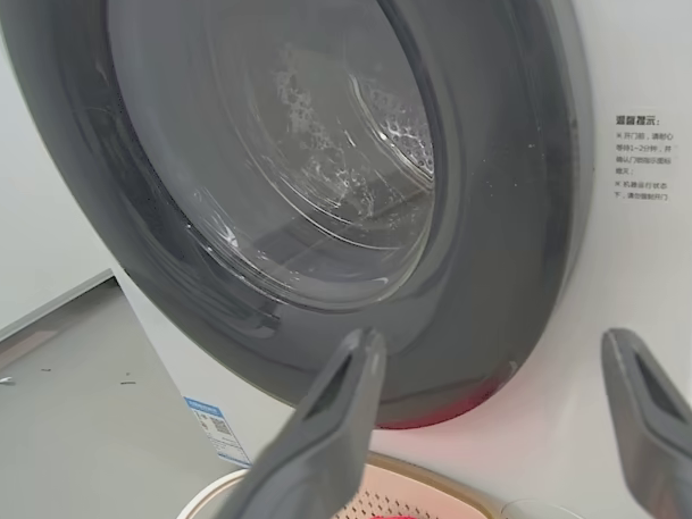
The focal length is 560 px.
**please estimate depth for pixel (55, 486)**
89.1 cm

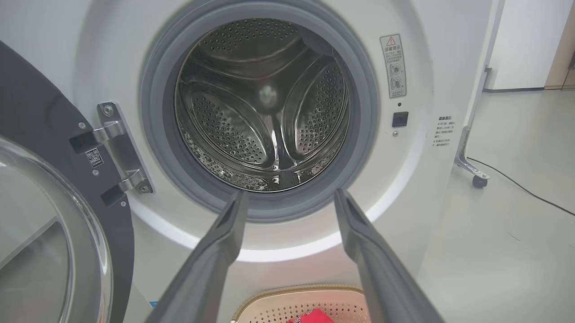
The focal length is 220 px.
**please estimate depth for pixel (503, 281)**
67.5 cm

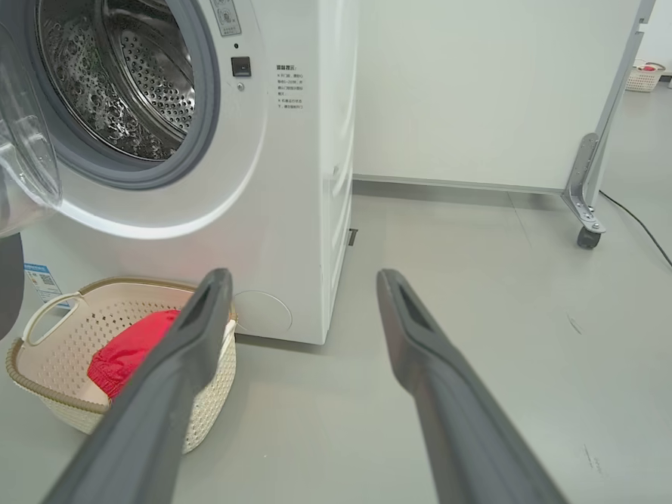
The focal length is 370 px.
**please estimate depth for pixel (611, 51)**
92.1 cm

